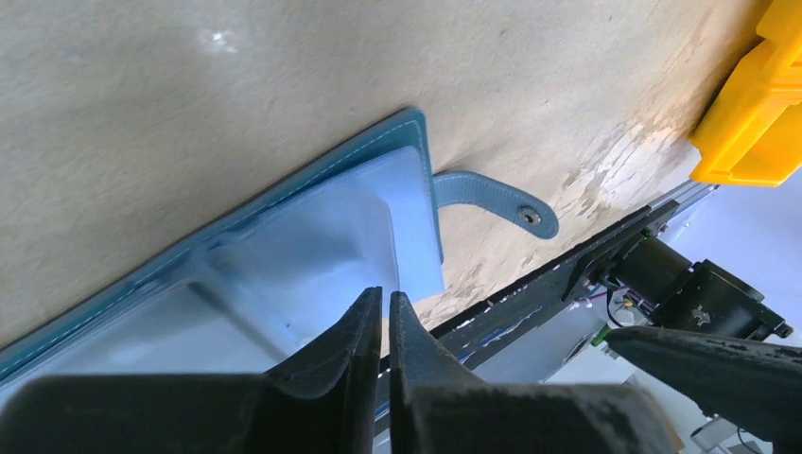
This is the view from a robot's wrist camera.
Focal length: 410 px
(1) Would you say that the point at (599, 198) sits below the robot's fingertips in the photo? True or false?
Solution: False.
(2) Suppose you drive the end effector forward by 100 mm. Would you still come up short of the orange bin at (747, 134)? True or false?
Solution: True.
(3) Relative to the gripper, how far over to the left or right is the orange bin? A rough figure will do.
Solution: Right 270 mm.
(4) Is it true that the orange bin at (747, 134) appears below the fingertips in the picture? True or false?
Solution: False.
